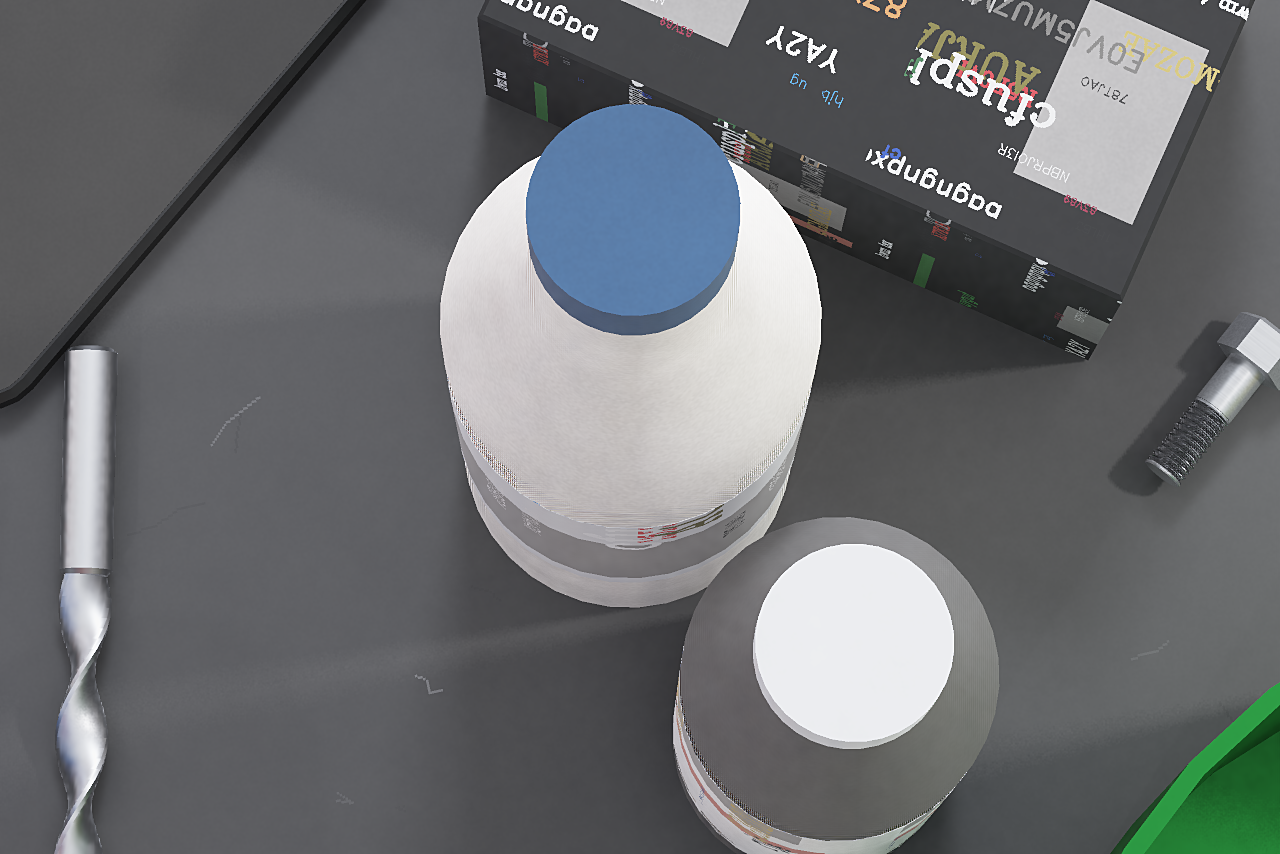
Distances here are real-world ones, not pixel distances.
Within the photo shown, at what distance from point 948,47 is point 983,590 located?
0.358ft

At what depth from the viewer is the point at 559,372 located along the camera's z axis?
0.774 m

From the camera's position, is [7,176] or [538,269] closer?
[538,269]

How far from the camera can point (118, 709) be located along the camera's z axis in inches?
37.00

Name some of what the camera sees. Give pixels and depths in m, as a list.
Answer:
- bolt (1221,395): 0.939 m

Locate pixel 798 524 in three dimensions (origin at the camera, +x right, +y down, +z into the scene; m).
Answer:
(0.025, 0.016, 0.829)

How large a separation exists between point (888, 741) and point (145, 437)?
0.687ft

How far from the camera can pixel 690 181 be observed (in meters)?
0.719

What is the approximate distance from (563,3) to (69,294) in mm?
115

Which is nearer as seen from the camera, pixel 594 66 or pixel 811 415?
pixel 594 66

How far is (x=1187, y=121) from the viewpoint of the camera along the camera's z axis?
0.890 m

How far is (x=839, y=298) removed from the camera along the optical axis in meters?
0.952

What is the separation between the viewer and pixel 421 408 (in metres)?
0.948

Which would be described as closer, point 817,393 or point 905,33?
point 905,33

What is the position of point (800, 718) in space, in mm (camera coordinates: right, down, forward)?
(24, 44, 776)

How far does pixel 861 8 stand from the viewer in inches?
35.14

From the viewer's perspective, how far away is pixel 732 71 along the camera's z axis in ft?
2.923

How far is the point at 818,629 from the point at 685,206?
8.7 cm
